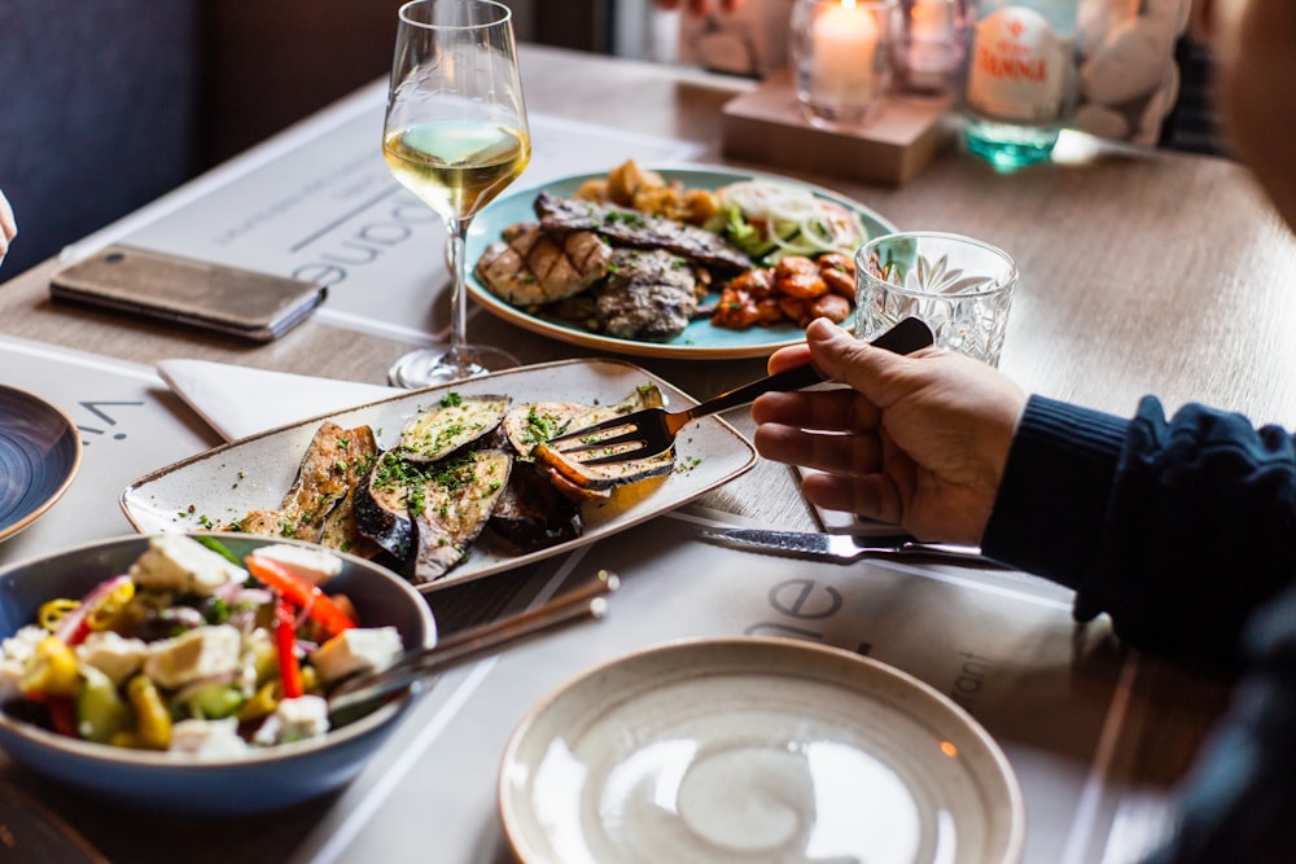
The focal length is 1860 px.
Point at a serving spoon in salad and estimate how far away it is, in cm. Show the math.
Location: (471, 645)
Edges: (328, 707), (618, 583)
Span in the image = sqrt((618 - 328)^2 + (707 - 583)^2) = 315 px
Real span: about 11.3 cm
Distance = focal length * real span / span in the image = 1860 * 11.3 / 315 = 66.7 cm
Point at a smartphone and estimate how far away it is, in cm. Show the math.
Location: (189, 292)
Edges: (55, 273), (314, 310)
Span in the image = sqrt((314 - 55)^2 + (310 - 273)^2) = 262 px
Real span: about 14.5 cm
Distance = focal length * real span / span in the image = 1860 * 14.5 / 262 = 102.9 cm
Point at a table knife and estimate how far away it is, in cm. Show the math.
Location: (846, 547)
Edges: (699, 534), (1002, 565)
Span in the image = sqrt((1002 - 699)^2 + (565 - 534)^2) = 305 px
Real span: about 13.6 cm
Distance = focal length * real span / span in the image = 1860 * 13.6 / 305 = 82.9 cm
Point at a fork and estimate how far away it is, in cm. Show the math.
Location: (668, 424)
Edges: (561, 452), (929, 330)
Span in the image = sqrt((929 - 561)^2 + (452 - 330)^2) = 388 px
Real span: about 18.0 cm
Distance = focal length * real span / span in the image = 1860 * 18.0 / 388 = 86.3 cm
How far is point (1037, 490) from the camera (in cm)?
78.0
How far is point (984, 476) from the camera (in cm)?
80.8
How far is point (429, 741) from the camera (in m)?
0.726
